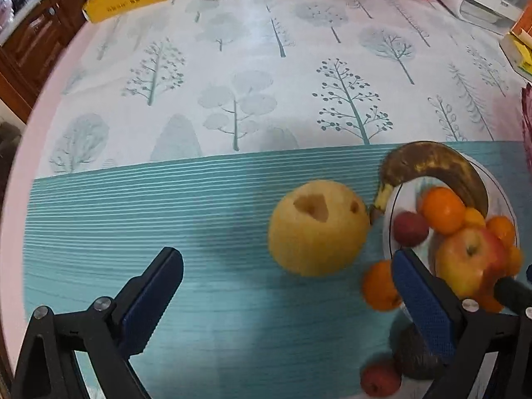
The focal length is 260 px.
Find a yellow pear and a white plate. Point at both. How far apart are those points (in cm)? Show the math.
Yellow pear: at (319, 226), depth ≈ 15.4 cm
White plate: at (402, 199), depth ≈ 22.4 cm
Difference in the image plane ≈ 9.1 cm
Depth difference = 22.4 − 15.4 = 7.0 cm
Straight-line distance = √(difference in the image plane² + depth difference²) = √(9.1² + 7.0²) = 11.5 cm
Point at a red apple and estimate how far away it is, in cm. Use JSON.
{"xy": [379, 380], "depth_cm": 13.7}
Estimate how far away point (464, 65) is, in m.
0.325
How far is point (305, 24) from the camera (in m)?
0.322
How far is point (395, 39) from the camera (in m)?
0.327
